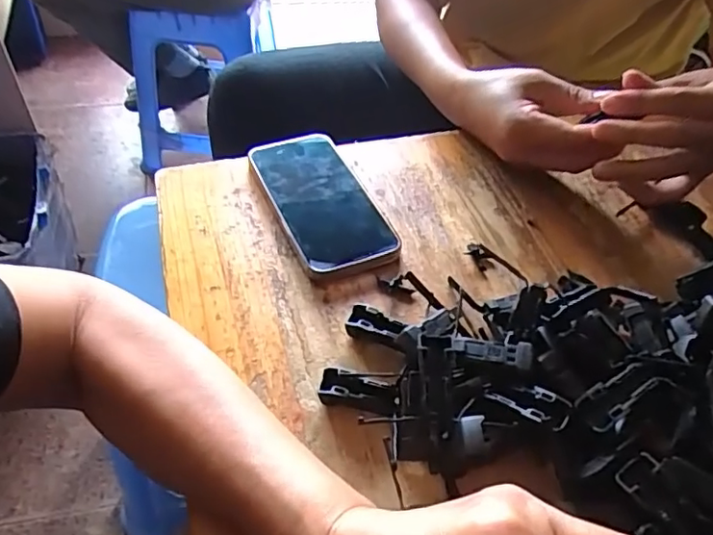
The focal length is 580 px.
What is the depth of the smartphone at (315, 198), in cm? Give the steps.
Edges: (292, 139), (360, 273)
Physical size parallel to the image plane ≈ 11.7 cm
Size in the image = √((360 - 292)² + (273 - 139)²) = 150 px
Depth = focal length × physical size / size in the image = 580 × 11.7 / 150 = 45.2 cm
